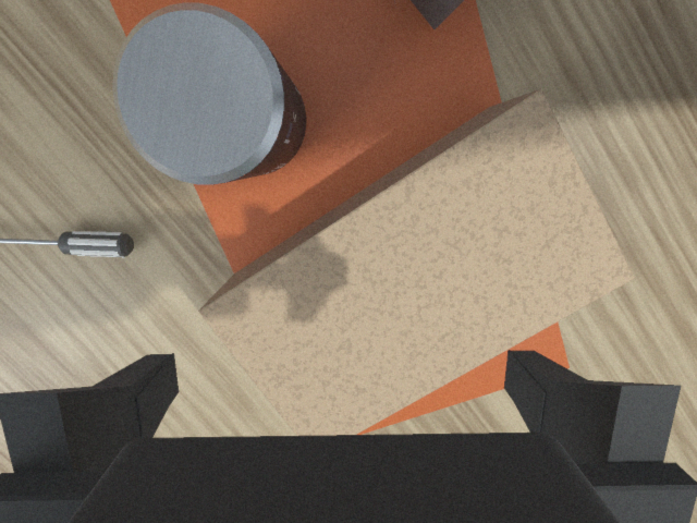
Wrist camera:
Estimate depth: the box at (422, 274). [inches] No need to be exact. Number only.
9
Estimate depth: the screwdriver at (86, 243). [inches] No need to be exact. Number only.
11
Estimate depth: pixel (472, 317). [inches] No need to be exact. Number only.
9
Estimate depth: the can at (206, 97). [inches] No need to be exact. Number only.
7
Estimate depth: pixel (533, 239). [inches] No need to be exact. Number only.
9
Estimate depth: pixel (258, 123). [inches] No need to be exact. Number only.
7
